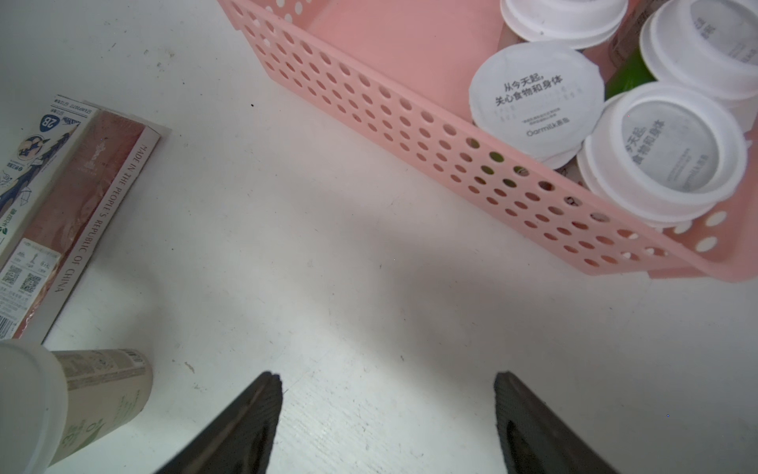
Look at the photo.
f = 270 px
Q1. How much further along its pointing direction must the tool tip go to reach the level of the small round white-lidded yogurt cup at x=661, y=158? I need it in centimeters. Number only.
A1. 8

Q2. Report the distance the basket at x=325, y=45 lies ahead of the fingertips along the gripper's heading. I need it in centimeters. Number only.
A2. 12

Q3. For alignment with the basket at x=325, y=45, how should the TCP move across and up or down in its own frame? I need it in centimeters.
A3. 3 to the left, then 11 up

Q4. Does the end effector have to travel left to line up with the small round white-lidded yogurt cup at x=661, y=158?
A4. nope

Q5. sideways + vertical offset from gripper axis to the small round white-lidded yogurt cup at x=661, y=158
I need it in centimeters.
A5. 14 to the right, then 6 up

